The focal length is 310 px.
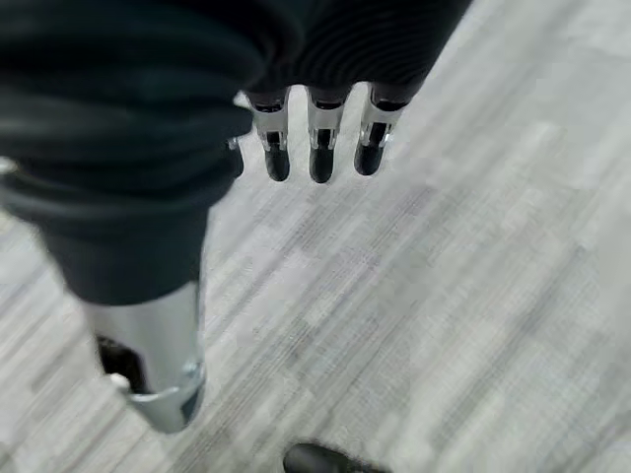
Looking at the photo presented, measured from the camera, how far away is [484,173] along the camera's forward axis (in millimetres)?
659

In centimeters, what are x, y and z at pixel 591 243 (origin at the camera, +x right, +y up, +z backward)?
(54.4, 1.1, -57.6)

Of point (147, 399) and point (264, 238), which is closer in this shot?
point (147, 399)

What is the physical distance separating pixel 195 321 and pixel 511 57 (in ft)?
3.193

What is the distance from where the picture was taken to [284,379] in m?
0.616

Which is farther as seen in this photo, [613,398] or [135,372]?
[613,398]

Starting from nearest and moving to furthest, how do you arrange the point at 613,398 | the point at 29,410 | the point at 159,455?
the point at 613,398 → the point at 159,455 → the point at 29,410

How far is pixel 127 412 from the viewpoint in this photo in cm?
67.5

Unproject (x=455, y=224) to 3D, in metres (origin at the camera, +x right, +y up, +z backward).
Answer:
(0.321, 0.053, -0.637)

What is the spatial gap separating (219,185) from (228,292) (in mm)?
669

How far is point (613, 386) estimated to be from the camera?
50.3 centimetres

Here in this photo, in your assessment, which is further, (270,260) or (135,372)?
(270,260)

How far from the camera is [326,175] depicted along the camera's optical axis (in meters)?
0.208

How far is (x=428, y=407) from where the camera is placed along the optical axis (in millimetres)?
551

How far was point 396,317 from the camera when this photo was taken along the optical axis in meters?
0.606

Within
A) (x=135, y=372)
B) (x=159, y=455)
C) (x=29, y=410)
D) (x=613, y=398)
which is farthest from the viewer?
(x=29, y=410)

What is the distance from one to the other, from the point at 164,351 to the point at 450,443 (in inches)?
24.65

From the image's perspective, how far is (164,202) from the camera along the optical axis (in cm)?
4.9

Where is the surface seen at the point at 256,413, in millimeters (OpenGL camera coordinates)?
(-84, -320, -610)

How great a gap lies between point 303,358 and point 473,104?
0.684 metres

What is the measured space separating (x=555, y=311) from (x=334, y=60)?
67.4cm

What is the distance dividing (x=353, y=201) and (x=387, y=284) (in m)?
0.203

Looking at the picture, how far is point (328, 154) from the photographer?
7.27 inches
